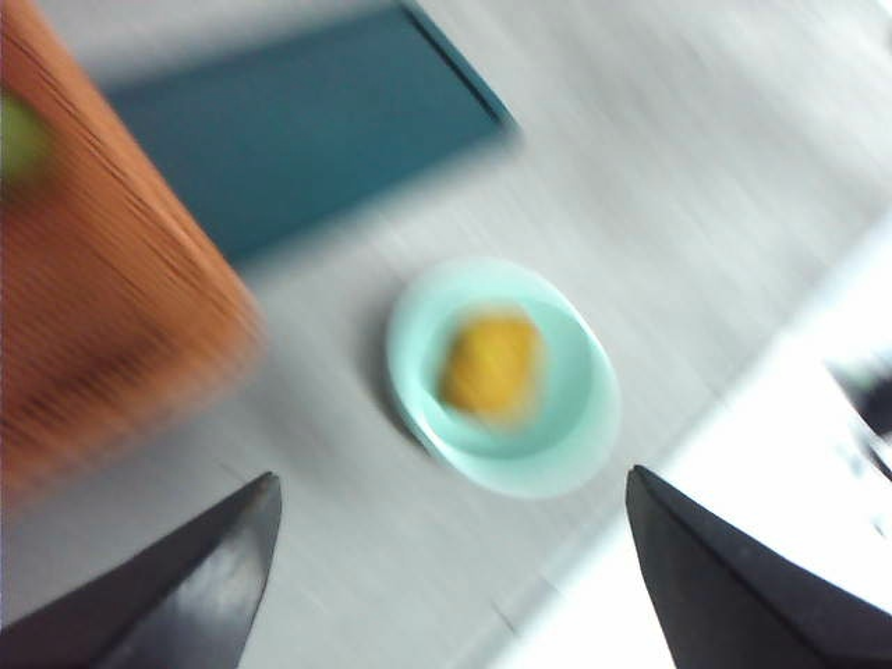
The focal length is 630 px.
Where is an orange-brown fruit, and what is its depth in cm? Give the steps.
Location: (489, 365)
Opposite edges: (479, 420), (506, 309)
Size in pixels = √((506 − 479)² + (420 − 309)²) = 114 px
True size ≈ 6.4 cm
Depth = focal length × true size / size in pixels = 630 × 6.4 / 114 = 35.4 cm
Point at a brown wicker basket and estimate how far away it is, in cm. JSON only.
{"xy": [99, 279], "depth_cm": 32.3}
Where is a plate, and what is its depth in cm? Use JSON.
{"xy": [305, 138], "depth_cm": 40.8}
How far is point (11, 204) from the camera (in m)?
0.323
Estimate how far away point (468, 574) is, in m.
0.339
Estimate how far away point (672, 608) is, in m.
0.102
